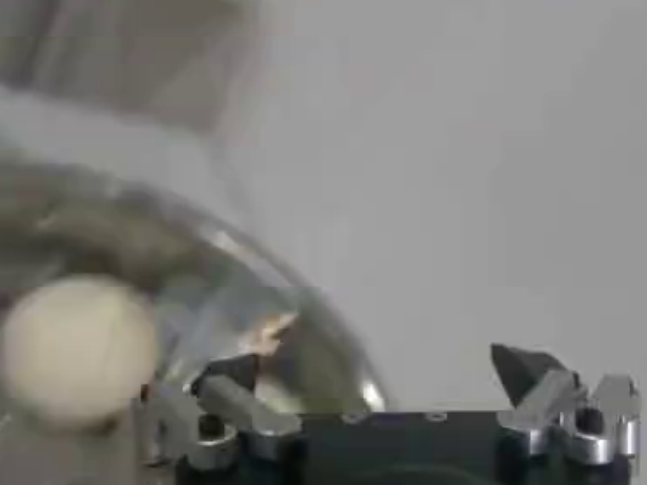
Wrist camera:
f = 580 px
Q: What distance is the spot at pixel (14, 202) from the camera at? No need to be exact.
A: Approx. 297 mm
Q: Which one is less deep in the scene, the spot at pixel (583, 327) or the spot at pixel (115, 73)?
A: The spot at pixel (583, 327)
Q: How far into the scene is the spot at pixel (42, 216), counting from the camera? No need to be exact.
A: Approx. 311 mm
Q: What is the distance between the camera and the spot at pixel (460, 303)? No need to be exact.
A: Approx. 483 mm
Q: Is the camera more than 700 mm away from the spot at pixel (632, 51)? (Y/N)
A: N
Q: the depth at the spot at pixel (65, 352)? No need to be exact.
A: Approx. 269 mm
